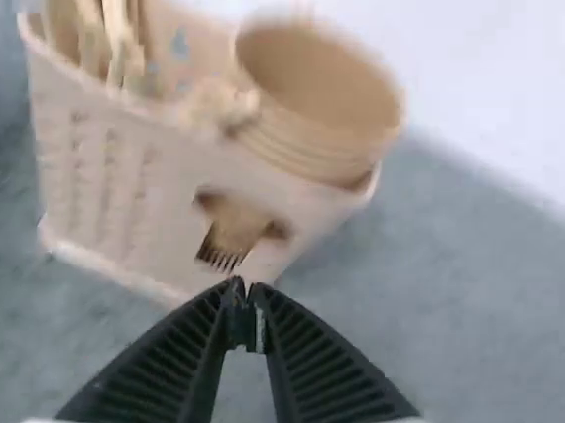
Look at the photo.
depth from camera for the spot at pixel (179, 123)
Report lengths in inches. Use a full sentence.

In this image, the depth of the spot at pixel (179, 123) is roughly 7.2 in.

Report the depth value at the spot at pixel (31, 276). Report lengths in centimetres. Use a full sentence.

The estimated depth of the spot at pixel (31, 276) from the camera is 26.3 cm.

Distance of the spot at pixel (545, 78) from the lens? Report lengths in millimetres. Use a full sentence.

The distance between the lens and the spot at pixel (545, 78) is 459 mm.

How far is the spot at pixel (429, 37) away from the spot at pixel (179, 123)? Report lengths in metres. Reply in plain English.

Straight-line distance, the spot at pixel (429, 37) to the spot at pixel (179, 123): 0.367 m.

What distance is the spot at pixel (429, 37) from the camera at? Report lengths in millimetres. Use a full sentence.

Relative to the camera, the spot at pixel (429, 37) sits at a depth of 464 mm.

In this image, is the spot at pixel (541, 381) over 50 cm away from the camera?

no

